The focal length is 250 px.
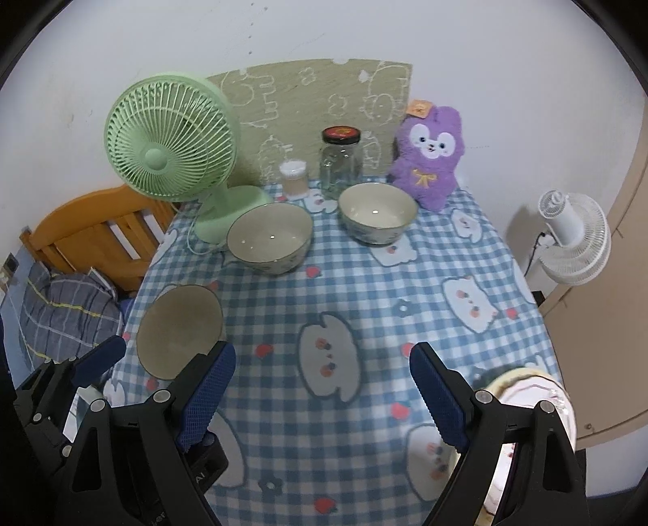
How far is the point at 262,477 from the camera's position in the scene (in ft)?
0.683

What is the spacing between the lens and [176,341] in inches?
11.11

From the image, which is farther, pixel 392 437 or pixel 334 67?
pixel 334 67

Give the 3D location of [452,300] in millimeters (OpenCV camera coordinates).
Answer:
(195, 33, 337)

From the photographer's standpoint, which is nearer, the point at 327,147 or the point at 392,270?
the point at 392,270

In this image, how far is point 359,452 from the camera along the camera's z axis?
0.225 m

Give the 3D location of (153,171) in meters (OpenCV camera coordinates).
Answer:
(-0.231, -0.145, 0.262)

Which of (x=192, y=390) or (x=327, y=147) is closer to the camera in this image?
(x=192, y=390)

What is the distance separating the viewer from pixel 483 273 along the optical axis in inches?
14.33

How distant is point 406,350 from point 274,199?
39.5 cm

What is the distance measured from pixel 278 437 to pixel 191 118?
0.385m

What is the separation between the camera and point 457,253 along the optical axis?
0.392 m

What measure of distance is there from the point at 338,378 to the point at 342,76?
50.7cm

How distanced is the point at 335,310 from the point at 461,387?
0.266m

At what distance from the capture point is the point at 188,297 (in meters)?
0.287

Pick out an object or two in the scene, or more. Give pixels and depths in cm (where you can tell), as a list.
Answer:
- table (365, 291): 35.7 cm
- white fan (575, 239)

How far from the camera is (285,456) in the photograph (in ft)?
0.739

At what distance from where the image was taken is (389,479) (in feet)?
0.658
